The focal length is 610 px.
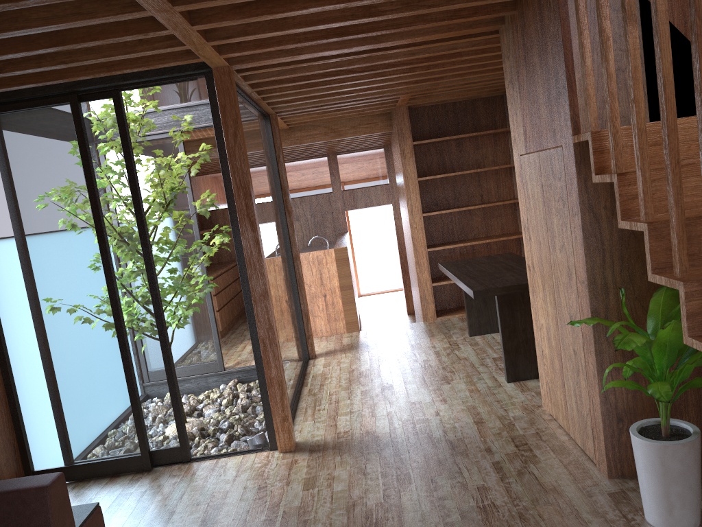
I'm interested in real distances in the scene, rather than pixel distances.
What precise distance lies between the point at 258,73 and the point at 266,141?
130 cm

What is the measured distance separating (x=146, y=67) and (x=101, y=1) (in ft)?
2.82

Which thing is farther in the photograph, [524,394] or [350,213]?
[350,213]

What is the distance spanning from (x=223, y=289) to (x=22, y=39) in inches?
207

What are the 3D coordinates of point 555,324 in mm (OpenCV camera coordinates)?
(1056, 310, 3298)

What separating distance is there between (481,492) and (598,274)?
3.82 feet

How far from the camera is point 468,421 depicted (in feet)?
12.3

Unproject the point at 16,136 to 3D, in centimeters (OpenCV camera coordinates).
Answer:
(-198, -74, 348)

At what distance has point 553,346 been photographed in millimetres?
3396

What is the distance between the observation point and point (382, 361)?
5.34 metres

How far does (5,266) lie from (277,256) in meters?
1.89

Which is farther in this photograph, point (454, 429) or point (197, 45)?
point (454, 429)

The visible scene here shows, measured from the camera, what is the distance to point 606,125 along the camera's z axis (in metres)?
3.62

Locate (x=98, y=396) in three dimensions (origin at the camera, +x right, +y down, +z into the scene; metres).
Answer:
(-1.59, 0.79, 3.68)

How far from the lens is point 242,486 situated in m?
3.33

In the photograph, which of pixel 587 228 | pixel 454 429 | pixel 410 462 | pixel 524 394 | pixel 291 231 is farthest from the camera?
pixel 291 231

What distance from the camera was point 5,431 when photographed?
3.59 metres

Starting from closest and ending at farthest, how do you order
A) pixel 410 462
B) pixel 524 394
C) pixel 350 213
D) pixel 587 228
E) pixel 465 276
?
pixel 587 228, pixel 410 462, pixel 524 394, pixel 465 276, pixel 350 213

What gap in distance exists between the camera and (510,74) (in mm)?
3445

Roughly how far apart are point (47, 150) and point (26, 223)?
1.45 ft

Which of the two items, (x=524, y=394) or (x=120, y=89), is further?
(x=524, y=394)

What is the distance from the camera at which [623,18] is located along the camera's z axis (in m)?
2.11

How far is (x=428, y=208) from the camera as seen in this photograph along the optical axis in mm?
6838
